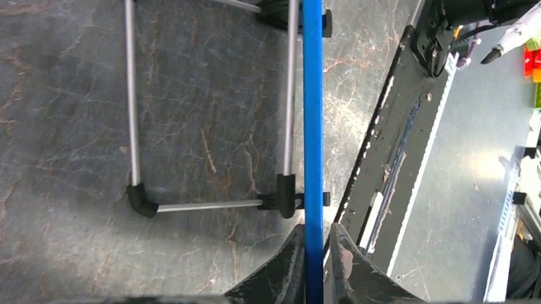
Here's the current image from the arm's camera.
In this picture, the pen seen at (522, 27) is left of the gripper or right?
right
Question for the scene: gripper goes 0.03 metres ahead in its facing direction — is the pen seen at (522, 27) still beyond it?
yes
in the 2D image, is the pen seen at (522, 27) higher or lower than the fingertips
higher
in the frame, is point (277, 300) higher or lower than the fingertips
lower
